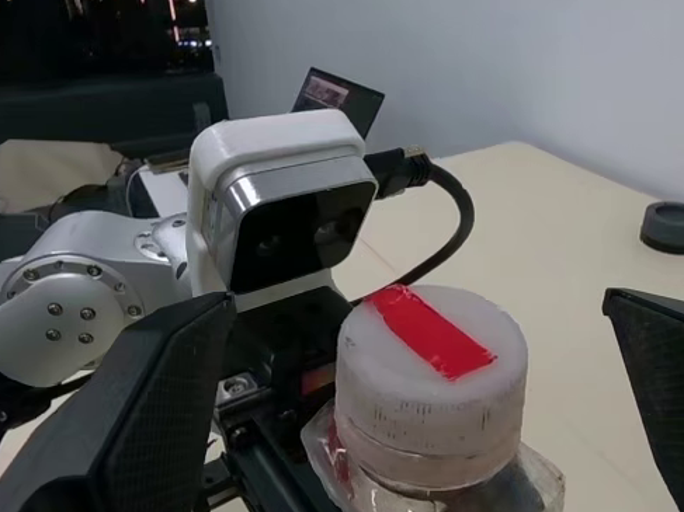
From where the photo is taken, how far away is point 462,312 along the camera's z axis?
0.115m

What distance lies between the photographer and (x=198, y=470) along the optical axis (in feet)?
0.269

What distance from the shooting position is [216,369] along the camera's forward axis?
93mm

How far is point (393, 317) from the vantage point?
0.117 meters

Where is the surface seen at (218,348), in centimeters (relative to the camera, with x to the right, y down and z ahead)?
(-2.1, 1.6, 9.4)

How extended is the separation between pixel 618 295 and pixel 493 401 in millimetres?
30

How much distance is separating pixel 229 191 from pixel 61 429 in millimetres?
77

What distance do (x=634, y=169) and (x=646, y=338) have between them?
0.699 m

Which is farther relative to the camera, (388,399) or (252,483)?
(252,483)

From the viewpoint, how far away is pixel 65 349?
0.742ft

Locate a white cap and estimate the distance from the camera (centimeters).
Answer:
(424, 365), 10.1 centimeters

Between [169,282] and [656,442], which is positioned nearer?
[656,442]

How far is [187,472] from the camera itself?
3.05 inches

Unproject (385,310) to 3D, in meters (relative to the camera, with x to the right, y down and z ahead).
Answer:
(0.010, 0.012, 0.121)

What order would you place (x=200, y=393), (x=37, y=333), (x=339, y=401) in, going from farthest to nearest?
1. (x=37, y=333)
2. (x=339, y=401)
3. (x=200, y=393)

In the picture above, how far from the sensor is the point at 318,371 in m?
0.158

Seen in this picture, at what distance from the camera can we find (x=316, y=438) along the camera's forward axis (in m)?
0.139

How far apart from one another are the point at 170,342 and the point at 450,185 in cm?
13.2
